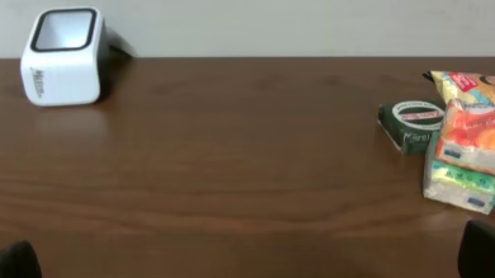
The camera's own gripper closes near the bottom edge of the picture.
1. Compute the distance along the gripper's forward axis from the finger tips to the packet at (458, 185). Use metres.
about 0.208 metres
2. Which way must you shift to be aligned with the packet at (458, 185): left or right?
right
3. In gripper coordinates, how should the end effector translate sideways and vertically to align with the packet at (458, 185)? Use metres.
right: 0.177 metres / down: 0.116 metres
